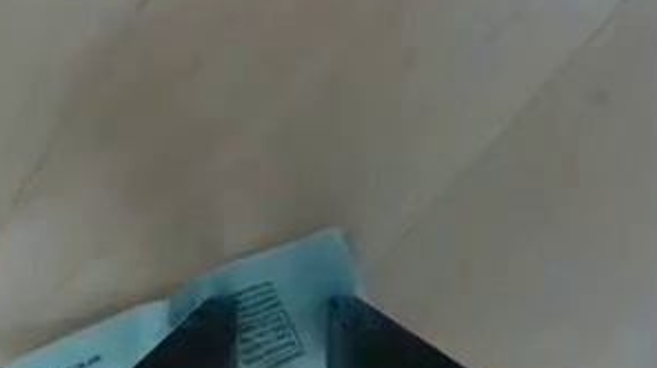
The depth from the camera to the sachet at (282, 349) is 10.2 centimetres.
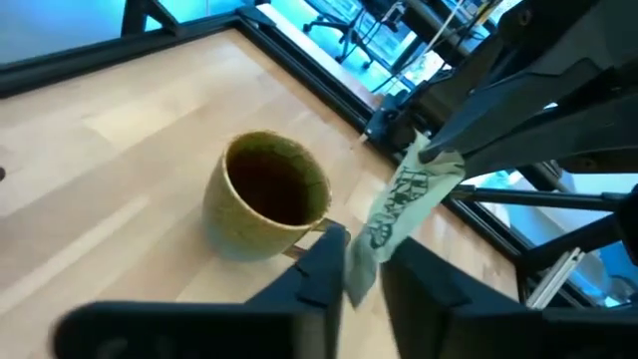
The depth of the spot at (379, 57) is 300.1 centimetres.
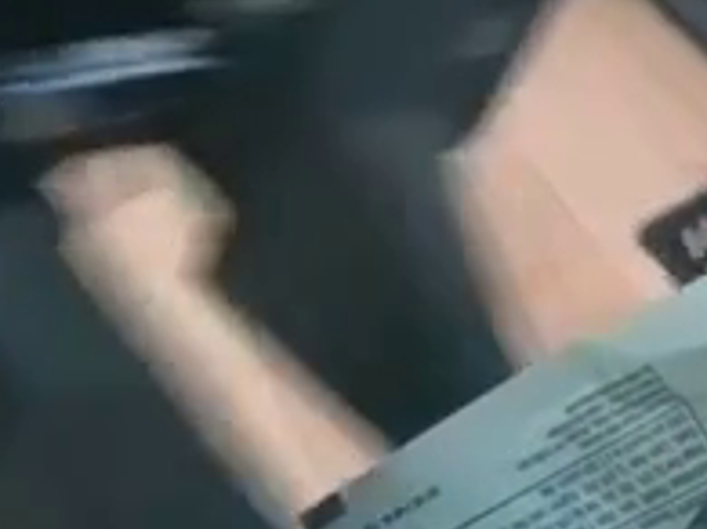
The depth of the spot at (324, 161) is 15.3 centimetres.
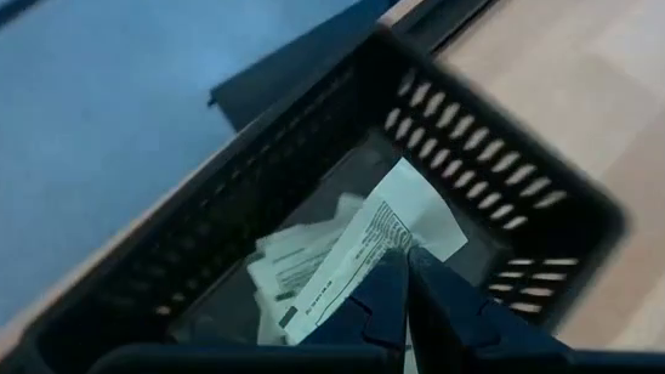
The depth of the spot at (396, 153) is 18.1 centimetres.
